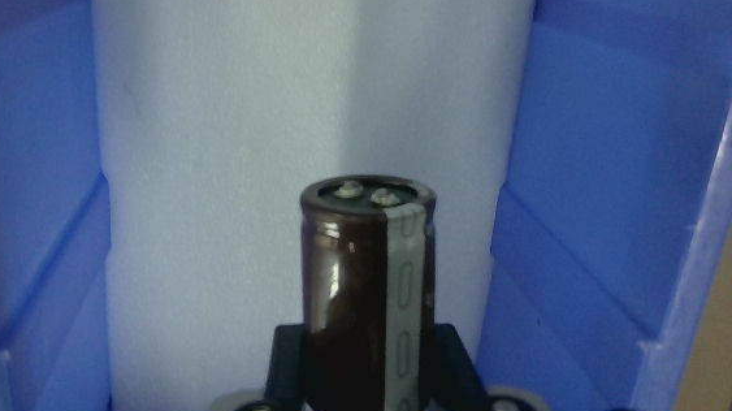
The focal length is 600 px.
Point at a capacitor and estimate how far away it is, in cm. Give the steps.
Pixel: (366, 224)
Endpoints: (304, 304), (433, 304)
Span in the image = 433 - 304 = 129 px
Real span ≈ 3.0 cm
Depth = focal length * real span / span in the image = 600 * 3.0 / 129 = 14.0 cm
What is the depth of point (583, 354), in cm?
20.1
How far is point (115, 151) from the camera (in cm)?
24.2
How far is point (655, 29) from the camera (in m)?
0.170
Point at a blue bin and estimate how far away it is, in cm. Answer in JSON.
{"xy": [615, 203], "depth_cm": 18.6}
